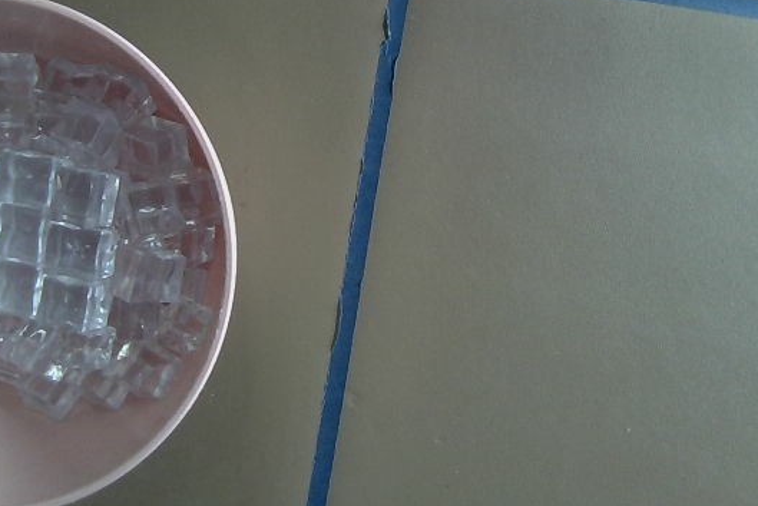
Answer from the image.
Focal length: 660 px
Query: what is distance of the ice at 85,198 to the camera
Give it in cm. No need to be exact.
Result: 29 cm
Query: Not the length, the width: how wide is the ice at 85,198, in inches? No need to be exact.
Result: 1 in
